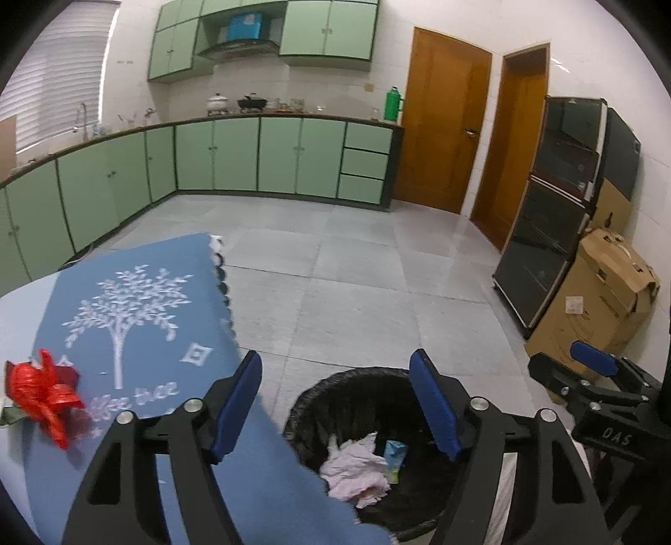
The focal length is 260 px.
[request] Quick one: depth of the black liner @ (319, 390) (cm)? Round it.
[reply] 43 centimeters
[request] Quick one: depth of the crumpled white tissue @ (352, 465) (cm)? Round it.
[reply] 45 centimeters
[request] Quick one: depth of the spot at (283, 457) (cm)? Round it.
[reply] 16 centimeters
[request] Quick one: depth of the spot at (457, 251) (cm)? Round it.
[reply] 170 centimeters
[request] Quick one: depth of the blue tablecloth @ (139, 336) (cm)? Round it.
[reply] 22 centimeters
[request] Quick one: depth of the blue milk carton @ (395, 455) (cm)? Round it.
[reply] 50 centimeters
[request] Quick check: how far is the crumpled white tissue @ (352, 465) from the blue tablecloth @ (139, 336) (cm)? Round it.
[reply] 47 centimeters
